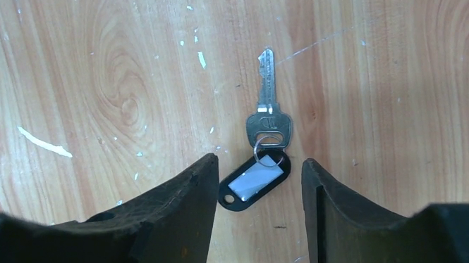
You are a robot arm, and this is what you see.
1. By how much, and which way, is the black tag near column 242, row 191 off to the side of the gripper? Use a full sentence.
To line the gripper up with the black tag near column 242, row 191, it needs to move 1.0 centimetres left.
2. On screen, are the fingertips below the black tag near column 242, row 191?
No.
